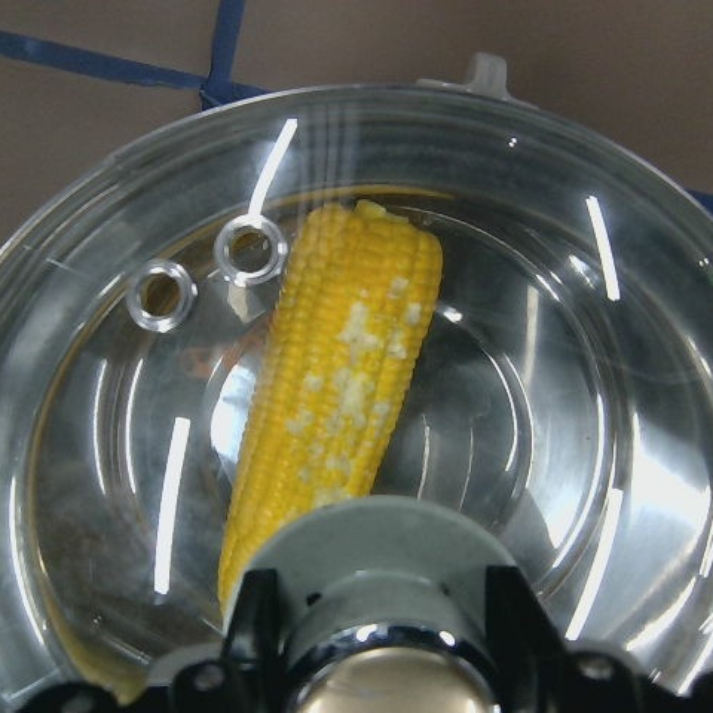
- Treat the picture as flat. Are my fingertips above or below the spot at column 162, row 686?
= Above.
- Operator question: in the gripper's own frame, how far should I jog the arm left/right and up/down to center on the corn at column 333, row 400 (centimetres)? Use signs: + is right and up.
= (-1.1, 3.6)
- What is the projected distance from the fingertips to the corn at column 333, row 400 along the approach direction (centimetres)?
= 7.2
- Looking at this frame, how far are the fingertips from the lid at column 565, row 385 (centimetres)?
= 13.5
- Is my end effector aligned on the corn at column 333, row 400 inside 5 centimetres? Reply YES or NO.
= YES.
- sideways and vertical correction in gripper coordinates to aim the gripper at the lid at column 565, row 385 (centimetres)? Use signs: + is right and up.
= (7.7, 3.5)
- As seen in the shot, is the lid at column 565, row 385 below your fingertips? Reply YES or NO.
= NO.
